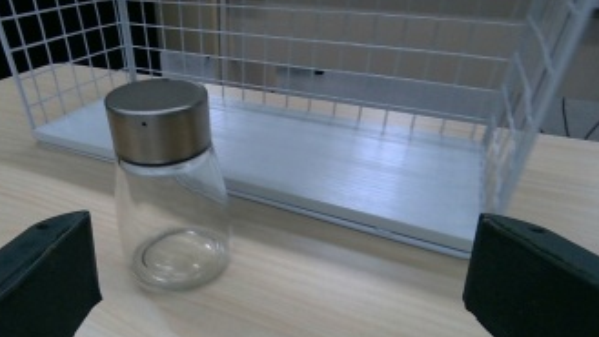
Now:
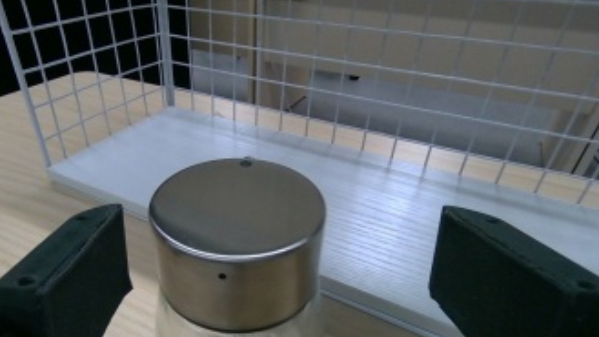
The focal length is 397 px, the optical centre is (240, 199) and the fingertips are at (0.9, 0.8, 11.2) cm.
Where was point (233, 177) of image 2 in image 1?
[157, 85]
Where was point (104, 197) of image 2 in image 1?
[81, 148]
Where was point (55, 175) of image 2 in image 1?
[39, 135]
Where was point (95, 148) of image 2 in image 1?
[71, 115]
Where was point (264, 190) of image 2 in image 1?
[173, 88]
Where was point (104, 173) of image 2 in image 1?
[81, 132]
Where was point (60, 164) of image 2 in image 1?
[43, 127]
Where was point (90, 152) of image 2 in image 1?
[67, 118]
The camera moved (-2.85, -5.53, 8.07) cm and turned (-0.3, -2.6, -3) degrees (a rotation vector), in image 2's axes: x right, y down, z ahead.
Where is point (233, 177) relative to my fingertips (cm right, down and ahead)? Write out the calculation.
Match in image 1: (157, 85)
Lens distortion: small
Without the rotation = (157, 85) rotated by (0.3, 2.6, 3) degrees = (182, 80)
Disparity in y = 80 - 177 = -97 px
Pixels from centre = 80 - 199 = -119 px
Depth = (focal length * move down - pixels from centre * move ahead) / disparity = (397 * (-5.53) - (-119) * 8.07) / (-97) = (-2195.41 - (-960.33)) / (-97) = -1235.08 / (-97) = 12.7 cm
Right of the camera = (x - centre x) * depth / focal length = (233 - 240) * 12.7 / 397 = -0.2 cm
Down from the camera = (y - centre y) * depth / focal length = (177 - 199) * 12.7 / 397 = -0.7 cm
From the fingertips = (right, down, depth) - fingertips = (-0.2, -0.7, 12.7) - (0.9, 0.8, 11.2) = (-1.1, -1.5, 1.5) cm
Is that point where the fingertips would close? no
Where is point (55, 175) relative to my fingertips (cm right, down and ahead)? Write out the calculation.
Match in image 1: (39, 135)
Lens distortion: small
Without the rotation = (39, 135) rotated by (0.3, 2.6, 3) degrees = (65, 124)
Disparity in y = 124 - 175 = -51 px
Pixels from centre = 124 - 199 = -75 px
Depth = (focal length * move down - pixels from centre * move ahead) / disparity = (397 * (-5.53) - (-75) * 8.07) / (-51) = (-2195.41 - (-605.25)) / (-51) = -1590.16 / (-51) = 31.2 cm
Right of the camera ~ -14.7 cm
Down from the camera ~ -1.9 cm
From the fingertips = (right, down, depth) - fingertips = (-14.7, -1.9, 31.2) - (0.9, 0.8, 11.2) = (-15.6, -2.7, 20.0) cm
Is that point where the fingertips would close? no
